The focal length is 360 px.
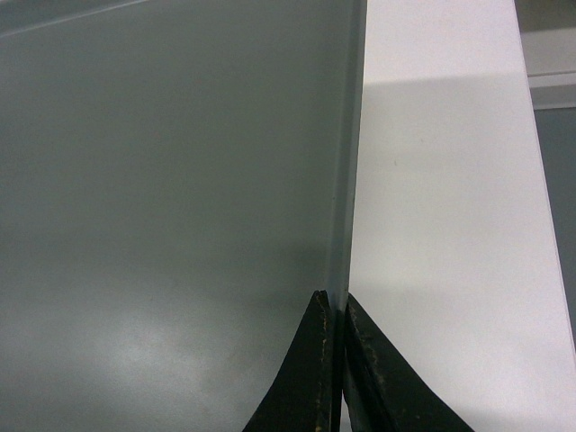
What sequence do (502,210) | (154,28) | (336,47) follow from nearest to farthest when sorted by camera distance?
(336,47) → (154,28) → (502,210)

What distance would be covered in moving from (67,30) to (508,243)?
301 millimetres

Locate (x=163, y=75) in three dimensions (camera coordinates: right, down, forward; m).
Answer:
(-0.063, -0.071, 0.172)

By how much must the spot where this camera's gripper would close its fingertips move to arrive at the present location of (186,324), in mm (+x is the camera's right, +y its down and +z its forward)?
(-44, 11, 16)

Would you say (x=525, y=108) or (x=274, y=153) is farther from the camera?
(x=525, y=108)

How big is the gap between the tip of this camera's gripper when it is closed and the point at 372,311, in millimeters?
146

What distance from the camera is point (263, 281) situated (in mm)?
116

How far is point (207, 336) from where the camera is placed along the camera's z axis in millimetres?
114

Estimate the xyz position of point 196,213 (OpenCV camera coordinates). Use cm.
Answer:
(-3.6, -0.3, 13.4)

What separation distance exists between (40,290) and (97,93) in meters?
0.102

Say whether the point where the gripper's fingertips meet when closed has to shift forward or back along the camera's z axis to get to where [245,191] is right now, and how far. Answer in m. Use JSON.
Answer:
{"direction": "forward", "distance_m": 0.030}

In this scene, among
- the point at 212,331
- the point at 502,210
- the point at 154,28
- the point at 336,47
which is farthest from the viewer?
the point at 502,210

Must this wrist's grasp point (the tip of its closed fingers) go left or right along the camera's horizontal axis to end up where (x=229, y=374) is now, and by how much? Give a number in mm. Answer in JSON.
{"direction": "left", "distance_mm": 29}

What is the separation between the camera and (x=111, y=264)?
136 millimetres

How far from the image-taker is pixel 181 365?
11.3 cm

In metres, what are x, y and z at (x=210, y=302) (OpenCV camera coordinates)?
(-0.028, 0.027, 0.118)

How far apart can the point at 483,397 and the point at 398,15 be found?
324 mm

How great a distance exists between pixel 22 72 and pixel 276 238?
0.670ft

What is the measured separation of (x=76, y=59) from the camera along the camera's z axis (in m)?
0.201

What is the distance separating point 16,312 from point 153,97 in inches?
4.26

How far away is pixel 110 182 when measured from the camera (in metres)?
0.154

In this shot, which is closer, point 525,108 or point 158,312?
point 158,312

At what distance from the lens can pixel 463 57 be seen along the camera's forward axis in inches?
11.83

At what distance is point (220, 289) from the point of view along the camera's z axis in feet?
0.390

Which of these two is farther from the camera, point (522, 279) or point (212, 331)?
point (522, 279)

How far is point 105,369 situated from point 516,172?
0.268 metres

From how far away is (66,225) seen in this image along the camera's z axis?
0.152 m
